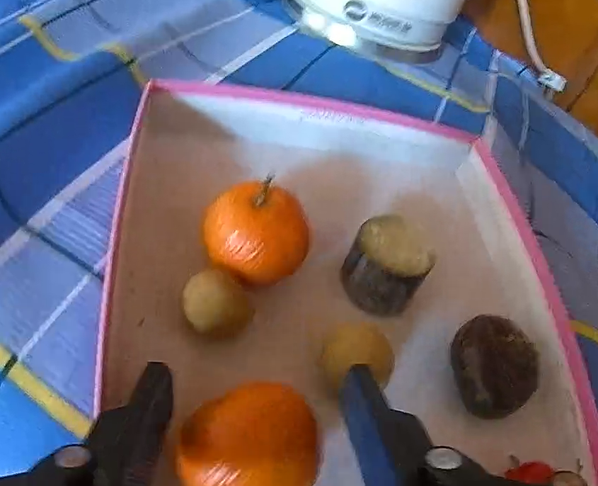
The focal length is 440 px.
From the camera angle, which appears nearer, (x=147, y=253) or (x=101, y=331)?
(x=101, y=331)

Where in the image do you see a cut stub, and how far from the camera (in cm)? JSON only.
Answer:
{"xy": [384, 265], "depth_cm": 16.3}

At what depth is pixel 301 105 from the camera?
0.688ft

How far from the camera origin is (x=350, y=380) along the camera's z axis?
4.43 inches

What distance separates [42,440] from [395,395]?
12.9 centimetres

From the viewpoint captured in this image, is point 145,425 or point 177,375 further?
point 177,375

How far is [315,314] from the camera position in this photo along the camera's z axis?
170 mm

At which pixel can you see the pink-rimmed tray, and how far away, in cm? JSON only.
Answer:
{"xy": [115, 261], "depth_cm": 12.8}

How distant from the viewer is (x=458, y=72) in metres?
0.38

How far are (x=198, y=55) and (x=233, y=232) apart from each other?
16.9 cm

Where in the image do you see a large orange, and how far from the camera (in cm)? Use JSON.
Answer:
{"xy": [248, 449], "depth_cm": 9.8}

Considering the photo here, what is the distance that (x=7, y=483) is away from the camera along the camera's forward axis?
2.43 inches

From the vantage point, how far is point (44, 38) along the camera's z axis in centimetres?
22.4

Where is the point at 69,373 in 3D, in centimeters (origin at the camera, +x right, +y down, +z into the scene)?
(-7.6, 4.4, 12.6)

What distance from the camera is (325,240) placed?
0.19 meters

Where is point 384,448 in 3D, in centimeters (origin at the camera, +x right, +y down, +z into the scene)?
(1.9, 4.2, 8.2)

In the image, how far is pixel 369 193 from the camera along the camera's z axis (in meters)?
0.22

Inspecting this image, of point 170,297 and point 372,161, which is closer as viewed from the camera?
point 170,297

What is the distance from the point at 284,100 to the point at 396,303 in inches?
4.39

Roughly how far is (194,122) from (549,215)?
0.23 m
